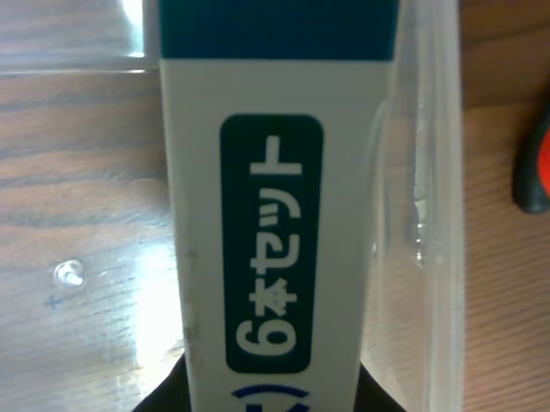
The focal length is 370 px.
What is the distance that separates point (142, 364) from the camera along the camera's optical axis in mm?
161

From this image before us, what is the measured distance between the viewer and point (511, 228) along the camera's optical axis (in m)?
0.18

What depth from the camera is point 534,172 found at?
0.538 feet

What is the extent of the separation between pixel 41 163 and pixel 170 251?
0.200 ft

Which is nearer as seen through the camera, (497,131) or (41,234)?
(41,234)

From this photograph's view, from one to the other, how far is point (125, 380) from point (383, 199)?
5.48 inches

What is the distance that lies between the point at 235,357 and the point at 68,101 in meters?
0.13

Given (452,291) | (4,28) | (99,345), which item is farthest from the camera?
(452,291)

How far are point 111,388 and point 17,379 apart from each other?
3.9cm

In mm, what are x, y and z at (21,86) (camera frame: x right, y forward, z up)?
(-97, 138, 46)

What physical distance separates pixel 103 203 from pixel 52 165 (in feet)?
0.08

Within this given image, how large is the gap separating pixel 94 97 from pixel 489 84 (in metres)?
0.17

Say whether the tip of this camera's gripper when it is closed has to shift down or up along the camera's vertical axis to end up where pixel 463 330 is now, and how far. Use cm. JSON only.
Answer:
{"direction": "down", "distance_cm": 2.6}

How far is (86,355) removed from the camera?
15.7cm

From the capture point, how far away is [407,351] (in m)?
0.18

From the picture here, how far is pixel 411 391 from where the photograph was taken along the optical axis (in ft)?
0.60

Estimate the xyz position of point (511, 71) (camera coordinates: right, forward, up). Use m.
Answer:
(0.105, 0.166, 0.060)

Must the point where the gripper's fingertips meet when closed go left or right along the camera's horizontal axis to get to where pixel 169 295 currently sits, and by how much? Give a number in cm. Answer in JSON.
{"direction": "left", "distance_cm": 4.2}

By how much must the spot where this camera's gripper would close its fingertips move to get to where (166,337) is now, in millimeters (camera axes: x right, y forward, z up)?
(-44, 66, -23)

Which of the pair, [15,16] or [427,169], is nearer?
[15,16]

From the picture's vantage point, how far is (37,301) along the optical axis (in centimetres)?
15.0

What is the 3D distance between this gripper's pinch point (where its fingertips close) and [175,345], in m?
0.08

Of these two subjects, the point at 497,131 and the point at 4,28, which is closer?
the point at 4,28

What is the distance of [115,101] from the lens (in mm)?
143

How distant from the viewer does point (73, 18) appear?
0.14 m

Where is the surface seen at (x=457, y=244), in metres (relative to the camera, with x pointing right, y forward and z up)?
(0.085, 0.175, -0.018)

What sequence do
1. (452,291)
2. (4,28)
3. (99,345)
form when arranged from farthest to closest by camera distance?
(452,291)
(99,345)
(4,28)
